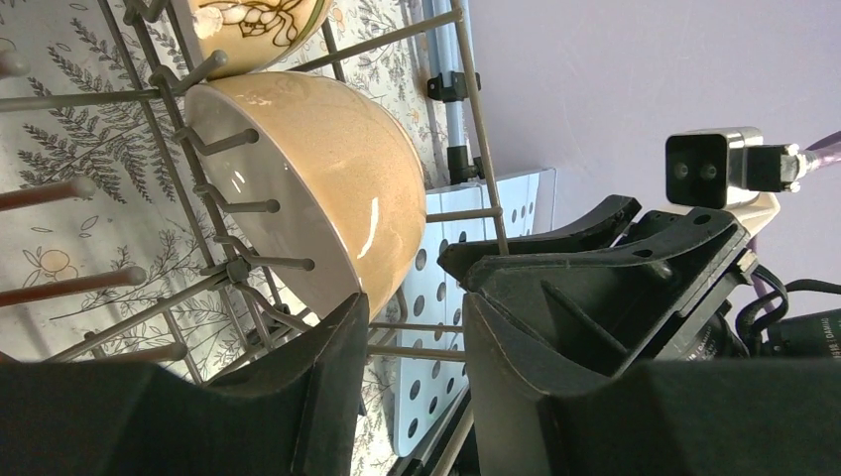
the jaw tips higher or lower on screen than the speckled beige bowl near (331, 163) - lower
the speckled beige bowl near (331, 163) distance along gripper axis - 2.5 cm
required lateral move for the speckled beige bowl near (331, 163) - left
